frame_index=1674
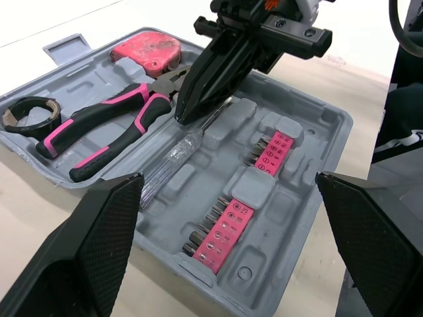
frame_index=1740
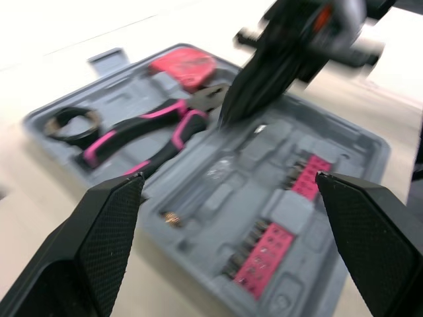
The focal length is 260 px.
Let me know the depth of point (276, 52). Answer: 18.9 cm
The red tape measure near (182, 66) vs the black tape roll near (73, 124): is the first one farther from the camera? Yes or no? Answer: yes
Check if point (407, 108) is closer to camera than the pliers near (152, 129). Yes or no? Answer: no
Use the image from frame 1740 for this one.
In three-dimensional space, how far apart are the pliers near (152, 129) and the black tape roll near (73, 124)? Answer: 6.3 cm
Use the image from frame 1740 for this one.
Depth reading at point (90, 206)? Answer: 6.8 cm
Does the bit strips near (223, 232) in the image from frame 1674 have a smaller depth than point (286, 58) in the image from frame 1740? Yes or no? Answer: yes
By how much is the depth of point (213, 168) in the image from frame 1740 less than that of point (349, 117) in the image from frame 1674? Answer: 4.0 cm
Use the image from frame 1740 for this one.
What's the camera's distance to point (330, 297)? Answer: 14.7 cm
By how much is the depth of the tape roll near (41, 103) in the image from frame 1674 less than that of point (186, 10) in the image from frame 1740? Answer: 20.9 cm
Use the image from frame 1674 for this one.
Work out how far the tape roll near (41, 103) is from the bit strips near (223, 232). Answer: 18.4 cm
